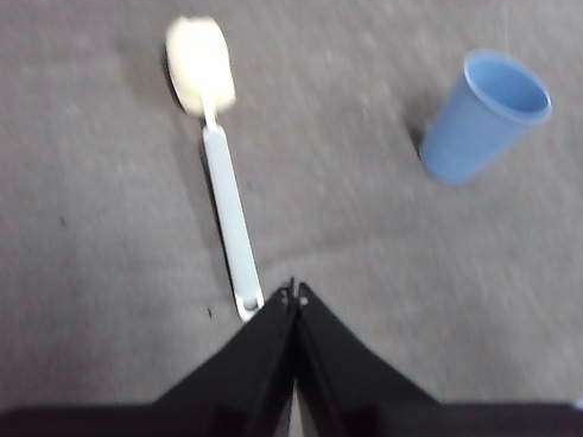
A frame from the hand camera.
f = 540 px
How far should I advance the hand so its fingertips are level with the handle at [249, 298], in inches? Approx. 8.4 in.
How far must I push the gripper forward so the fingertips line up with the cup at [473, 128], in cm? Approx. 34.0 cm.
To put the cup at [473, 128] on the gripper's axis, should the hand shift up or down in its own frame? Down.
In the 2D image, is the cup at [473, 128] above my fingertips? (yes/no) Yes.
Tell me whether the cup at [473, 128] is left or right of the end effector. Right.
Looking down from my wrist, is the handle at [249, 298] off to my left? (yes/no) Yes.
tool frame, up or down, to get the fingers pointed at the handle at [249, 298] Down.
